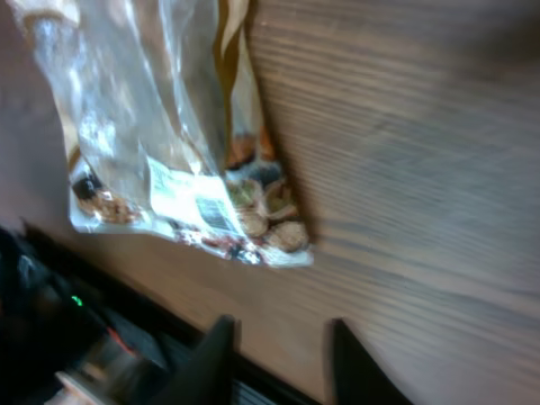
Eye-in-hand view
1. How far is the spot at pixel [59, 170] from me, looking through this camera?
31.8 centimetres
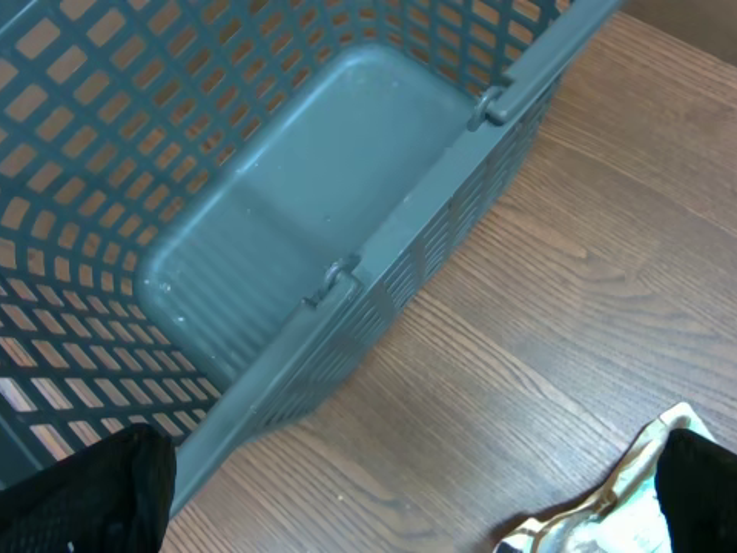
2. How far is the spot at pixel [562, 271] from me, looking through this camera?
45.9 centimetres
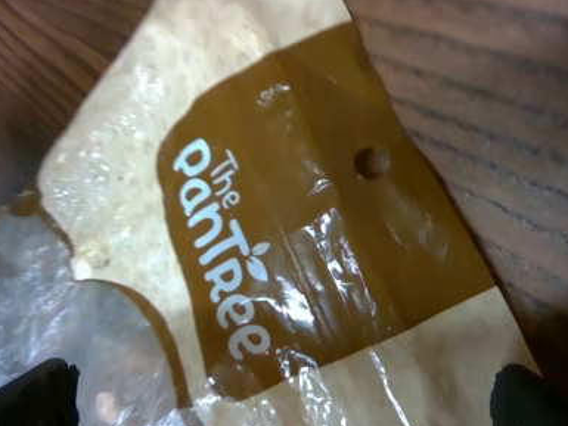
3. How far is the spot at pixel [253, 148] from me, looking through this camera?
11.3 centimetres
